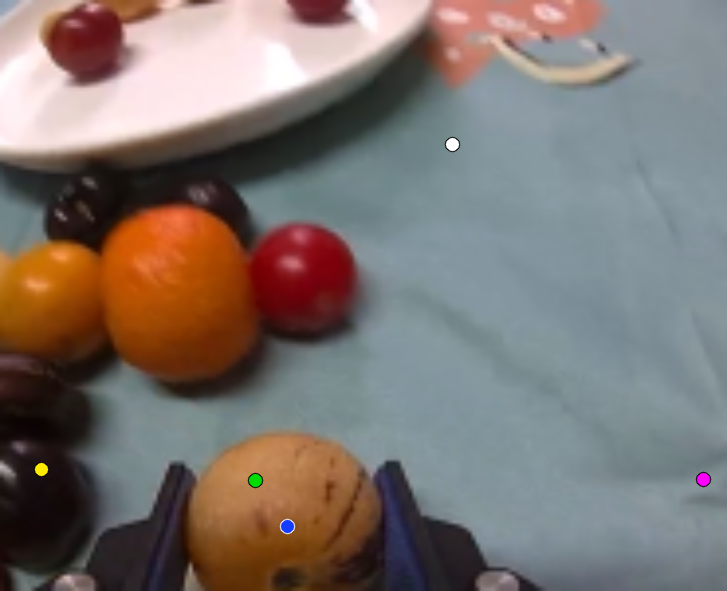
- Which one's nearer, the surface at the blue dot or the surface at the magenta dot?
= surface at the blue dot
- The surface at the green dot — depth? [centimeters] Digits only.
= 10.0
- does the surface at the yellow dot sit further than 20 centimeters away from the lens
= no
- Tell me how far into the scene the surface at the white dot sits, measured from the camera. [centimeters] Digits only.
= 21.1
